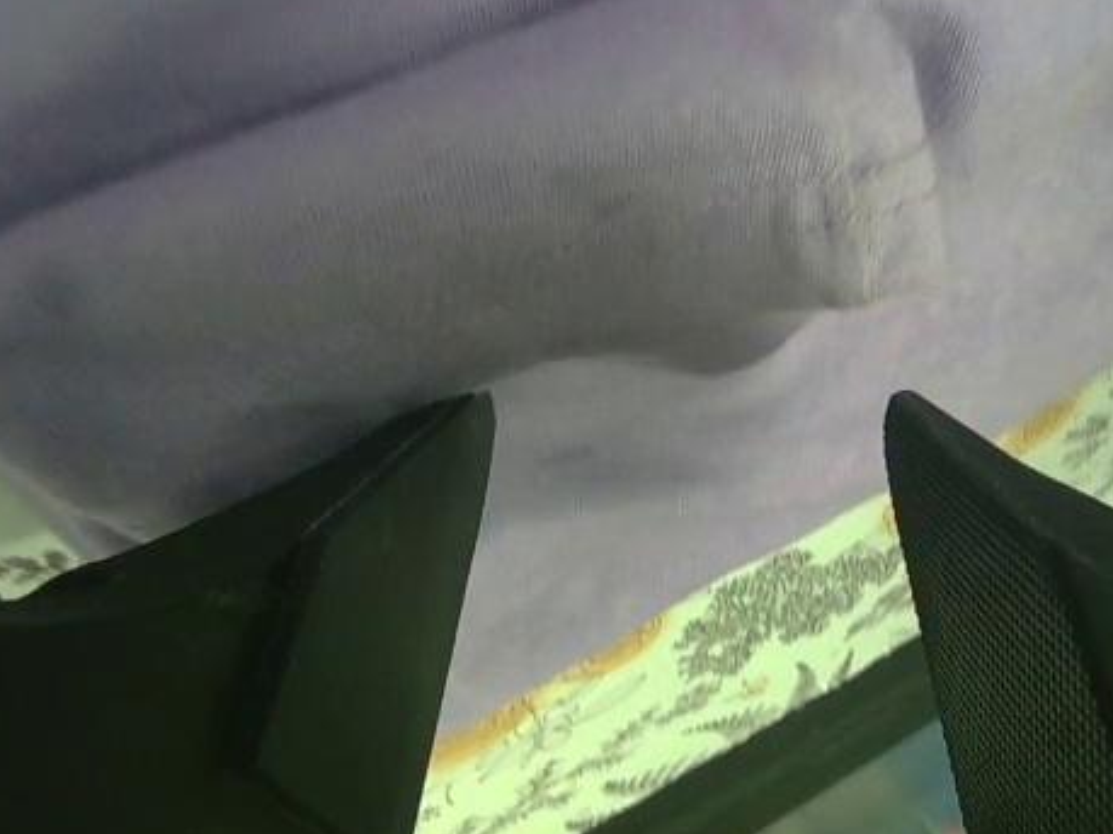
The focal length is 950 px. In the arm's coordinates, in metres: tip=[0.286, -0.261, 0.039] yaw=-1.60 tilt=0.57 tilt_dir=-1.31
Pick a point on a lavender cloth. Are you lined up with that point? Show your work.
Lavender cloth: at (689, 76)
Spot straight below the gripper: (659, 381)
Gap right in the image ~ 0.000 m
Gap up in the image ~ 0.058 m
Image right, in the arm's axes = (cos(yaw), sin(yaw)) = (cos(-1.60), sin(-1.60)) = (-0.029, -1.000)
Image up, in the arm's axes = (-sin(yaw), cos(yaw)) = (1.000, -0.029)
Move = gap right * image right + gap up * image up = 0.000 * (-0.029, -1.000) + 0.058 * (1.000, -0.029) = (0.058, -0.002) m
Goal = tip + move = (0.286, -0.261) + (0.058, -0.002) = (0.344, -0.263) m
Length of the move = sqrt(0.058**2 + (-0.002)**2) = 0.058 m
Lined up (within 0.02 m)? 0.058 >= 0.02, so no
